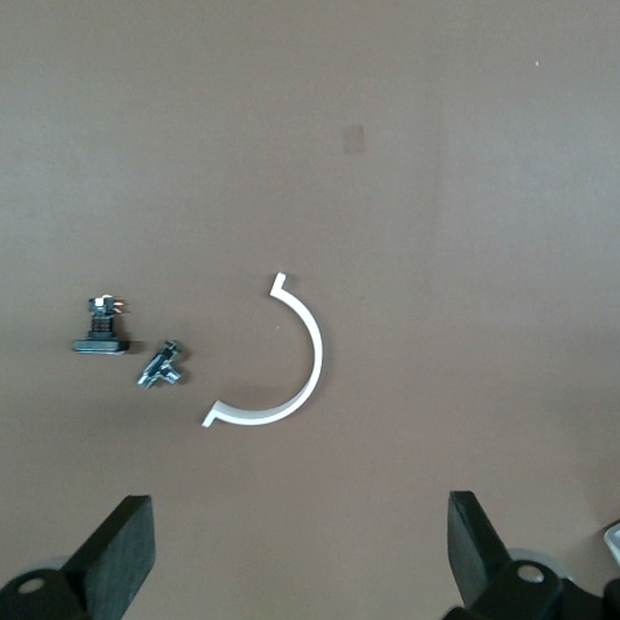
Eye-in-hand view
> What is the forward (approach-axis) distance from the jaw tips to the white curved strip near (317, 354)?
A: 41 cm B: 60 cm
A
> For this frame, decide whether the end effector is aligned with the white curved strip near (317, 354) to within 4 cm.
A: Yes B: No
A
